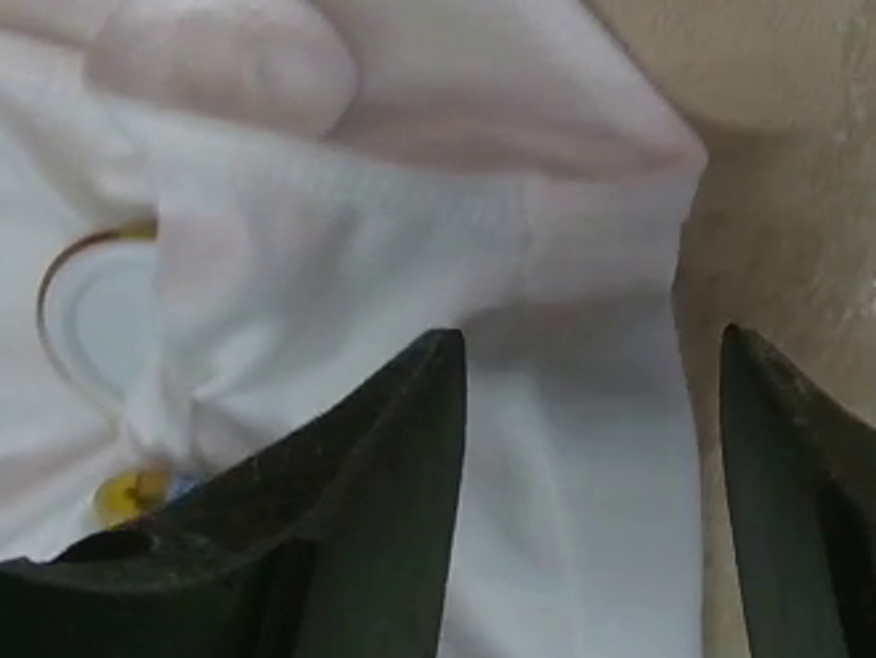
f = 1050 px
From the jaws, how far left or right is the fabric at (261, 38)?
It comes to 5.0cm to the left.

Estimate depth: the fabric at (261, 38).
Somewhere near 16.0cm.

